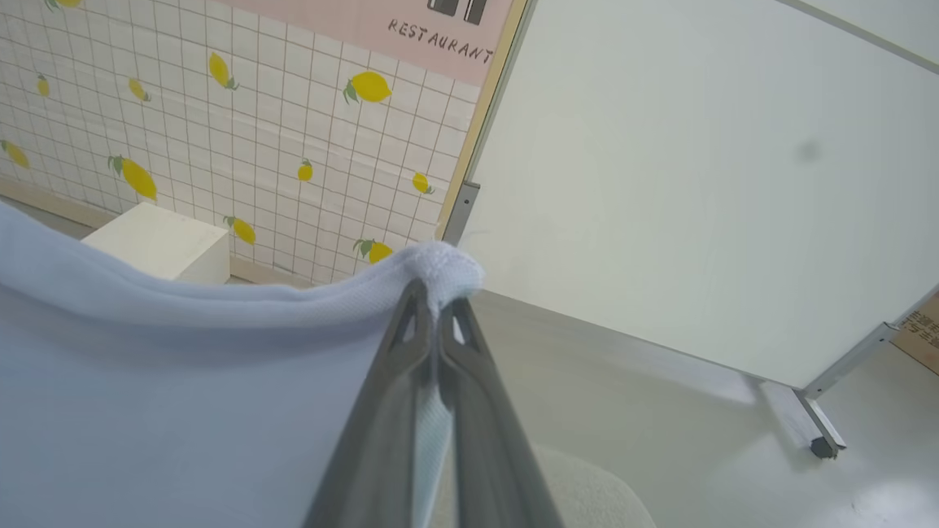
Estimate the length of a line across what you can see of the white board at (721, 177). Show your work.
Physical size ≈ 80.4 cm
Opposite edges: (668, 345), (778, 4)
Apparent size = √((778 - 668)² + (345 - 4)²) = 358 px
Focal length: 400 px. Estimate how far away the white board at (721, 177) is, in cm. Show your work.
Depth = focal length × physical size / apparent size = 400 × 80.4 / 358 = 89.8 cm
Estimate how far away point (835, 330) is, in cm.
97.7
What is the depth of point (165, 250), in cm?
83.7
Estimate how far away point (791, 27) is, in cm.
66.8
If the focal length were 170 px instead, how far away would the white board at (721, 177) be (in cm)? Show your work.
Depth = focal length × physical size / apparent size = 170 × 80.4 / 358 = 38.2 cm
